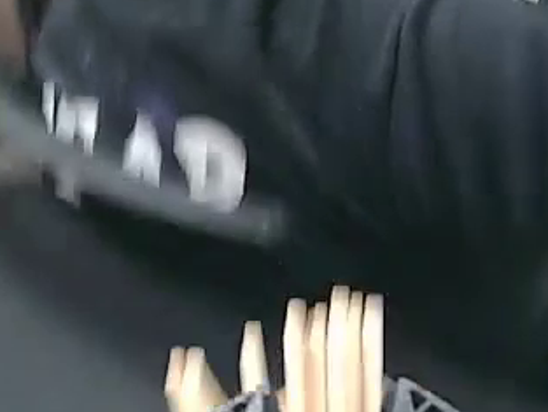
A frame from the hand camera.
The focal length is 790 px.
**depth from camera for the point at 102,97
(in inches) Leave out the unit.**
21.3

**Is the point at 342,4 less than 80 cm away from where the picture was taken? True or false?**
true

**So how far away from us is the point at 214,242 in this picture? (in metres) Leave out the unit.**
0.548

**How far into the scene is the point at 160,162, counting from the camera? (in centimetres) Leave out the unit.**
52.8

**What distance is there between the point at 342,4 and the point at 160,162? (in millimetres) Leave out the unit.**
159

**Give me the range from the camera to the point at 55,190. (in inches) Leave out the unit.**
25.6

